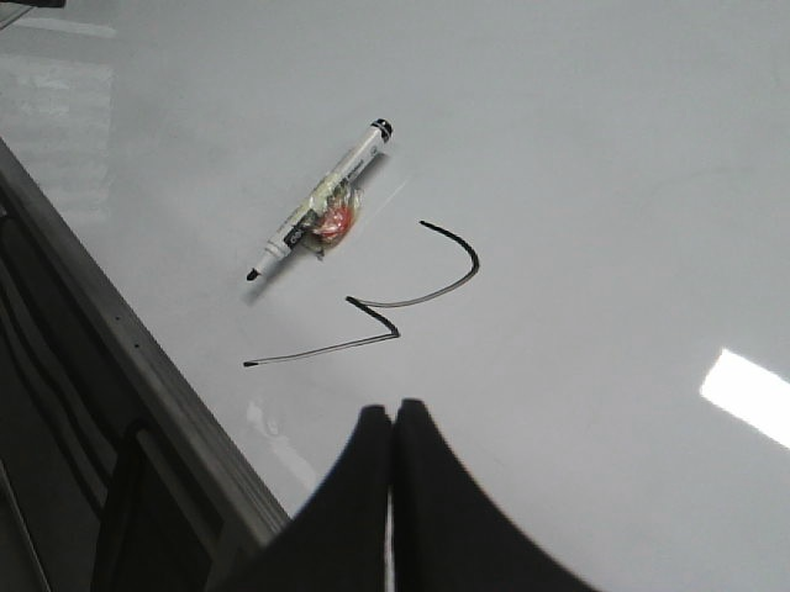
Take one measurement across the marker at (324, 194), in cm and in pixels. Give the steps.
Actual span ~ 13.7 cm
Endpoints: (250, 280), (388, 123)
Span in the image = sqrt((388 - 250)**2 + (280 - 123)**2) = 209 px
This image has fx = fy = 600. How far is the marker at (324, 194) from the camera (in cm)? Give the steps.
Depth = focal length * actual span / span in the image = 600 * 13.7 / 209 = 39.3 cm
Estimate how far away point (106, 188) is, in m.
0.499
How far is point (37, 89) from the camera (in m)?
0.629
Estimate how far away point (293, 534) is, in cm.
7.2
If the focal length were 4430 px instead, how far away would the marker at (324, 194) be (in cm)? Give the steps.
Depth = focal length * actual span / span in the image = 4430 * 13.7 / 209 = 290.4 cm
